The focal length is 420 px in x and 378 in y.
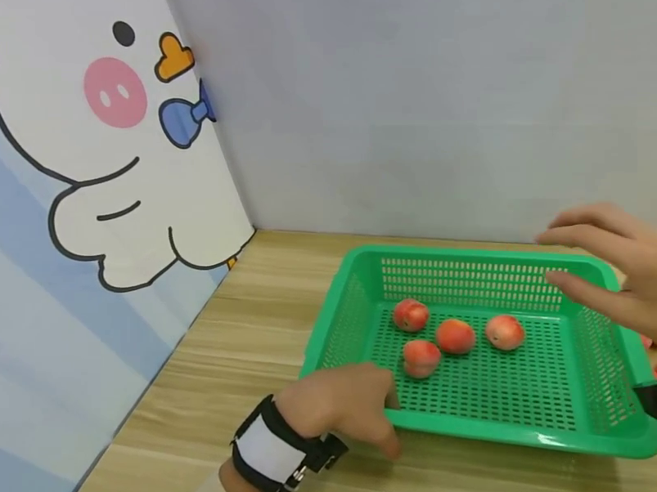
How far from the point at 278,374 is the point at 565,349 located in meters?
0.38

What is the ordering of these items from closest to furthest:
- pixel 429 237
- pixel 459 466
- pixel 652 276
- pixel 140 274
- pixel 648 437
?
pixel 652 276
pixel 648 437
pixel 459 466
pixel 140 274
pixel 429 237

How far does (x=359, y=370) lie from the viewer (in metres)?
0.41

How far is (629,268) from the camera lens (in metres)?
0.25

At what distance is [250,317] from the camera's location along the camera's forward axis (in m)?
0.66

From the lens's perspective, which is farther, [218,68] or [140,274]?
[218,68]

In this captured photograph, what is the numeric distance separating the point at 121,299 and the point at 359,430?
357 mm

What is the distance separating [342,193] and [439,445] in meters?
0.46

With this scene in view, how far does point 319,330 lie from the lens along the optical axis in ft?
1.63

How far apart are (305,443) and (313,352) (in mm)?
131

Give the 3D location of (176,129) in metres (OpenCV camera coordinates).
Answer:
(-0.210, -0.182, 0.613)

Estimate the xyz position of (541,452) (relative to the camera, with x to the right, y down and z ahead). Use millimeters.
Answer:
(230, 249, 434)

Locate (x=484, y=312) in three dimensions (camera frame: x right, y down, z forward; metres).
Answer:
(0.226, 0.107, 0.585)

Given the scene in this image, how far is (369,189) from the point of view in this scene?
728 mm

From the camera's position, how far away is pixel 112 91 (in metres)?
0.52

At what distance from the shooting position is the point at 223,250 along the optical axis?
73.6cm

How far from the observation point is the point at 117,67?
0.52m

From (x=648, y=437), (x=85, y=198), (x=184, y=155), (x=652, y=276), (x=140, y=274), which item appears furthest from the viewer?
(x=184, y=155)

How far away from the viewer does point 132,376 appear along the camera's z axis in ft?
1.91

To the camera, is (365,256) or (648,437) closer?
(648,437)

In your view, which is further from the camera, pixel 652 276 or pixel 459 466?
pixel 459 466

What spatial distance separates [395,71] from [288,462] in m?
0.53

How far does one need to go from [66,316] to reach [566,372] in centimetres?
58.6
